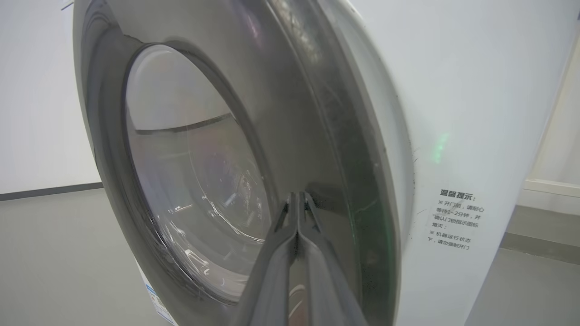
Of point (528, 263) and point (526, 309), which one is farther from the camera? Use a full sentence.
Checking point (526, 309) against point (528, 263), the farther from the camera turns out to be point (528, 263).
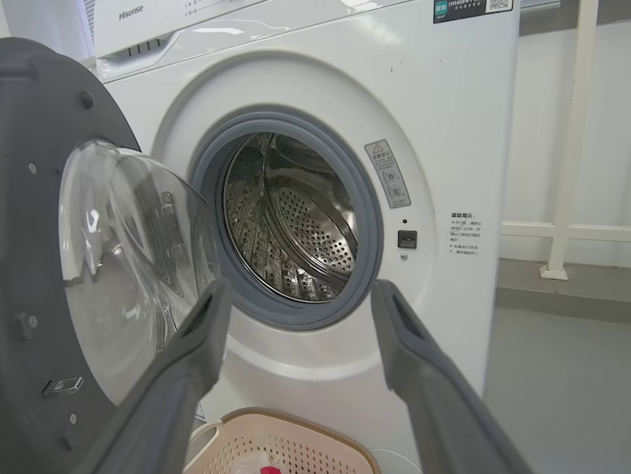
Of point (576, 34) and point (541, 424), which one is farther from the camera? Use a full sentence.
Checking point (541, 424) against point (576, 34), the farther from the camera turns out to be point (576, 34).
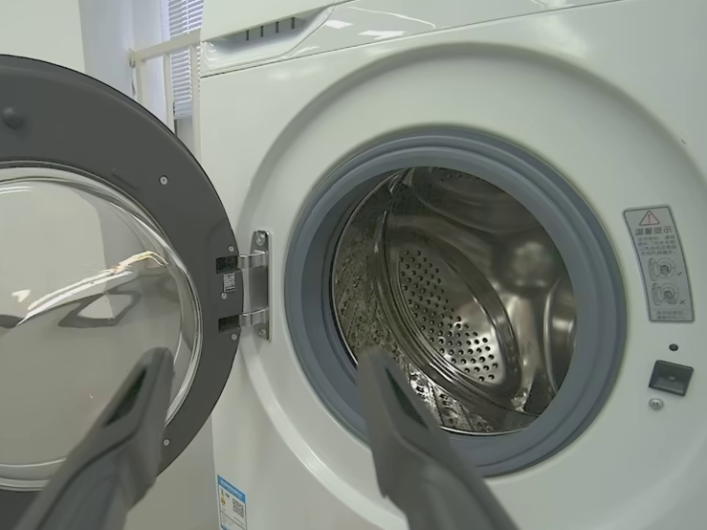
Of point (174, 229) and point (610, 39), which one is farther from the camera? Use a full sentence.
Checking point (610, 39) against point (174, 229), the farther from the camera turns out to be point (174, 229).
